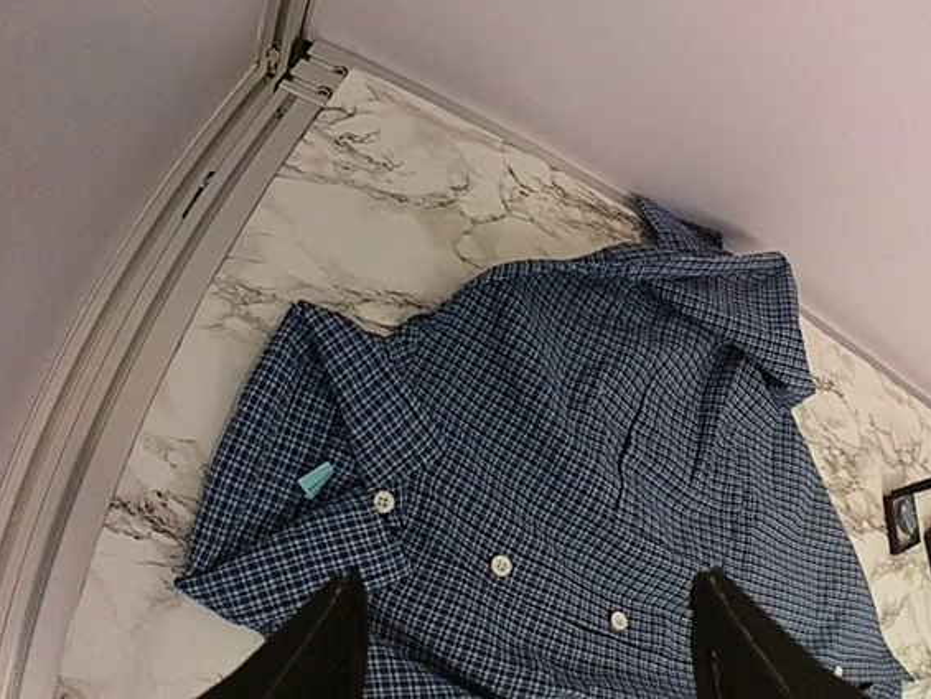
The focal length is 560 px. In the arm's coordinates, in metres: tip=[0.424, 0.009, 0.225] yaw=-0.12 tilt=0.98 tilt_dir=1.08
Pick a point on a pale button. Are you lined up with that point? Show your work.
Pale button: at (383, 500)
Where the gripper would land if lowered vertically: (342, 574)
Gap right in the picture ≈ 0.019 m
Gap up in the picture ≈ 0.043 m
Picture right, in the arm's axes = (cos(yaw), sin(yaw)) = (cos(-0.12), sin(-0.12)) = (0.993, -0.120)
Picture up, in the arm's axes = (-sin(yaw), cos(yaw)) = (0.120, 0.993)
Move = gap right · picture right + gap up · picture up = 0.019 · (0.993, -0.120) + 0.043 · (0.120, 0.993) = (0.024, 0.040) m
New position = tip + move = (0.424, 0.009) + (0.024, 0.040) = (0.448, 0.049) m
Distance to move = √(0.024² + 0.040²) = 0.047 m
Lined up (within 0.02 m)? 0.047 ≥ 0.02, so no
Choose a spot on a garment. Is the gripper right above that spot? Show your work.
Garment: at (569, 442)
Where the gripper would land if lowered vertically: (342, 574)
Gap right in the picture ≈ 0.127 m
Gap up in the picture ≈ 0.082 m
Picture right, in the arm's axes = (cos(yaw), sin(yaw)) = (cos(-0.12), sin(-0.12)) = (0.993, -0.120)
Picture up, in the arm's axes = (-sin(yaw), cos(yaw)) = (0.120, 0.993)
Move = gap right · picture right + gap up · picture up = 0.127 · (0.993, -0.120) + 0.082 · (0.120, 0.993) = (0.136, 0.066) m
New position = tip + move = (0.424, 0.009) + (0.136, 0.066) = (0.560, 0.075) m
Distance to move = √(0.136² + 0.066²) = 0.151 m
Lined up (within 0.02 m)? 0.151 ≥ 0.02, so no
